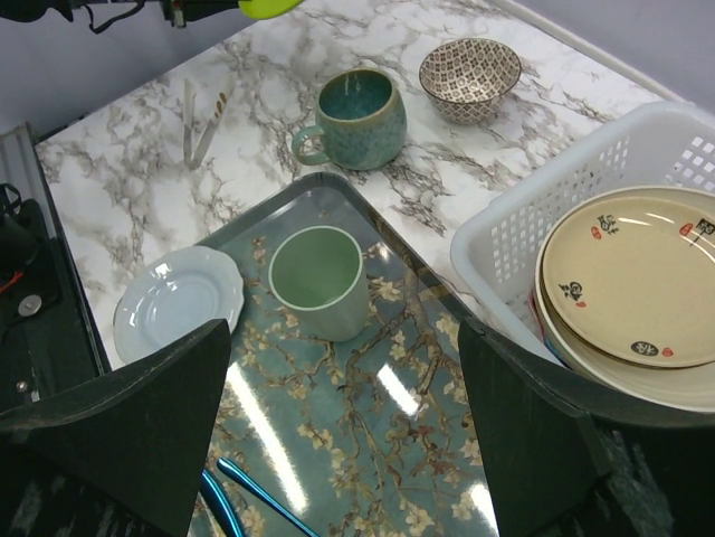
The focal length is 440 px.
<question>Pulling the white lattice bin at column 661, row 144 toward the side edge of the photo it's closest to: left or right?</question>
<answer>Right</answer>
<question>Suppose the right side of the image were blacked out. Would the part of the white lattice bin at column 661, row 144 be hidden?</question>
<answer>Yes</answer>
